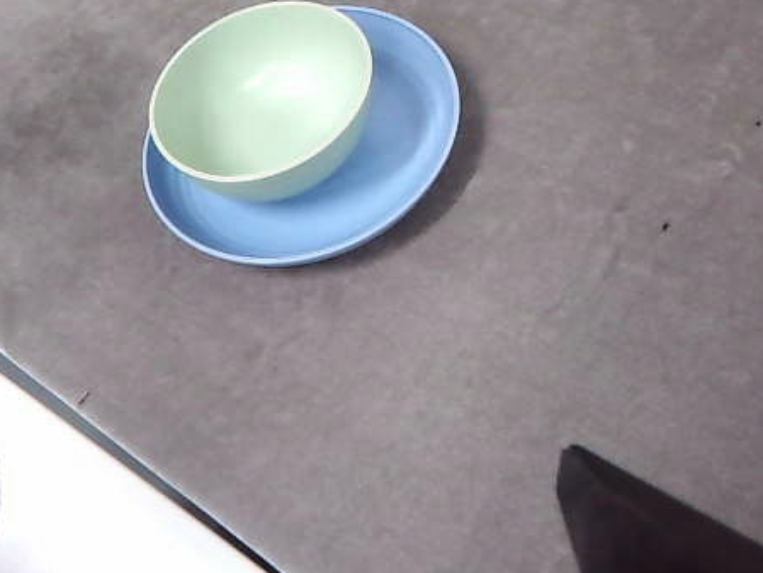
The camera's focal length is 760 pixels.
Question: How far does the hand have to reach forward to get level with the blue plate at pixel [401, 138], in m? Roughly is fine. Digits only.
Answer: 0.36

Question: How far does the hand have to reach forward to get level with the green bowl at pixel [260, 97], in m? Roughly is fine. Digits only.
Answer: 0.41

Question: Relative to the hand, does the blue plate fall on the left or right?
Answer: right

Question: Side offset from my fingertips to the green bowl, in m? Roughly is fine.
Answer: left: 0.01

